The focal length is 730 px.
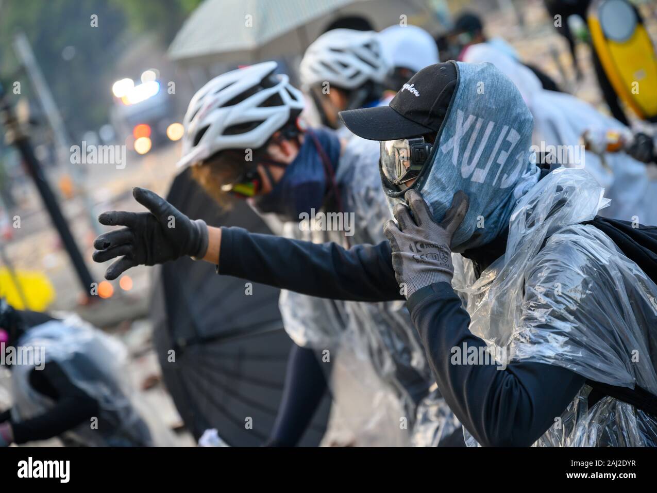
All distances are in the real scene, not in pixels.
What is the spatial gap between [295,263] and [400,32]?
342 cm

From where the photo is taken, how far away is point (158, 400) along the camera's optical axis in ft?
21.8

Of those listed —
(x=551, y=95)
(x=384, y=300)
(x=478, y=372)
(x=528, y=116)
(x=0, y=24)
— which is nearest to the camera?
(x=478, y=372)

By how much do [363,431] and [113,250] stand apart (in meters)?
2.18

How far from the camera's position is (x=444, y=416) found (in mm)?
2821

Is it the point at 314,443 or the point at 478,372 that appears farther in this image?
the point at 314,443

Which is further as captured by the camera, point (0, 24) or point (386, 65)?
point (0, 24)

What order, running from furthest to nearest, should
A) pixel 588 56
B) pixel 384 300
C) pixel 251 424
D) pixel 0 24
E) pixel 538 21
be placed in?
pixel 0 24
pixel 538 21
pixel 588 56
pixel 251 424
pixel 384 300

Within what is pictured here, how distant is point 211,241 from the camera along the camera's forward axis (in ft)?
7.25

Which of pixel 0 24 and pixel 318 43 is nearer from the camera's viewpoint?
pixel 318 43

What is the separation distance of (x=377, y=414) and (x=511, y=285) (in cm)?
193

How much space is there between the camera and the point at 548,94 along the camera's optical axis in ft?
15.5

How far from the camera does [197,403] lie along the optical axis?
140 inches

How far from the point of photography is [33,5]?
126ft

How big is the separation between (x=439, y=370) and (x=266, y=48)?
5.64 m

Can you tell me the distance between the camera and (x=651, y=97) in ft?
15.1

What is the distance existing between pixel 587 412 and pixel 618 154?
9.41 feet

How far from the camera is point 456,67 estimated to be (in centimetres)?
181

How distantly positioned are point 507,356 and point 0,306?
2.43 meters

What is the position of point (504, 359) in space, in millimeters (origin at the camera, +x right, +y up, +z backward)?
(434, -278, -1809)

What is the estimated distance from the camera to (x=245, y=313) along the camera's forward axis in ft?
12.2

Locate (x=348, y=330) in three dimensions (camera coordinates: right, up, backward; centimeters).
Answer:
(9, -37, -325)

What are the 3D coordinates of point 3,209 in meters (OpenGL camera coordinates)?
(-7.24, 0.83, -16.26)
